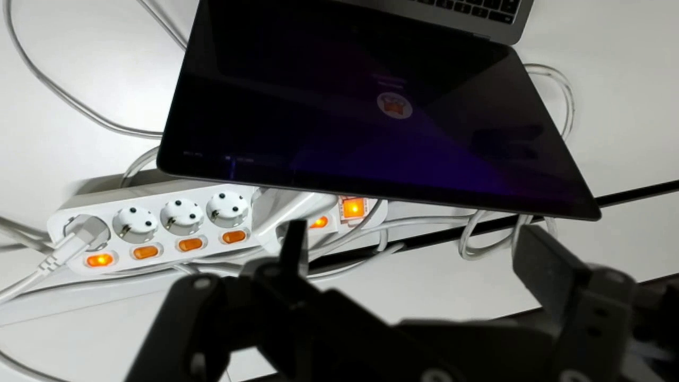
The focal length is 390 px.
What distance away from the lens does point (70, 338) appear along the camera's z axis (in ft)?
1.48

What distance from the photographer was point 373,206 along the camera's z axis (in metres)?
0.40

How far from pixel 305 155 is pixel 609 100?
41.0 centimetres

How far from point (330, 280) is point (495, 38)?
327 mm

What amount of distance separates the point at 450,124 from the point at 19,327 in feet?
1.64

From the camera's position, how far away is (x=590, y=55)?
42.7 cm

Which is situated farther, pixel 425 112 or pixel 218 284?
pixel 425 112

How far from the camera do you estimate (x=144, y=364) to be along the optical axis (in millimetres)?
80

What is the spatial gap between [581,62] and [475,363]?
0.46 metres

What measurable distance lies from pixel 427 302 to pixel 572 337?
47.7cm

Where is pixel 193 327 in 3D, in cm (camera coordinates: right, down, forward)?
(-3.4, 3.1, 9.0)

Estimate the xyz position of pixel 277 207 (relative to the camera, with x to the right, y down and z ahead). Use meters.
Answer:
(-0.052, 0.011, 0.313)

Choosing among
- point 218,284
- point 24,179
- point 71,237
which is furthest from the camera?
point 24,179

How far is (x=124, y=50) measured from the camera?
1.109 feet

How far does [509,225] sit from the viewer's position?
19.99 inches

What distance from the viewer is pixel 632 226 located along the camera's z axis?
55.4cm

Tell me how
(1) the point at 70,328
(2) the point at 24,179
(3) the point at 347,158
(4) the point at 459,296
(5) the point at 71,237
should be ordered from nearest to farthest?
(3) the point at 347,158, (5) the point at 71,237, (2) the point at 24,179, (1) the point at 70,328, (4) the point at 459,296

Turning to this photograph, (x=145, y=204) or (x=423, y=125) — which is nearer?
(x=423, y=125)

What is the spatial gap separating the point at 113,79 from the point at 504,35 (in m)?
0.37

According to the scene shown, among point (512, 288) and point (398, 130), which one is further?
point (512, 288)

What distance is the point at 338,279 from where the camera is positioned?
488 millimetres

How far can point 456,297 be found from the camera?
545mm

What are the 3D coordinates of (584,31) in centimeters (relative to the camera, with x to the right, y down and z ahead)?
(25.8, -17.2, 41.3)
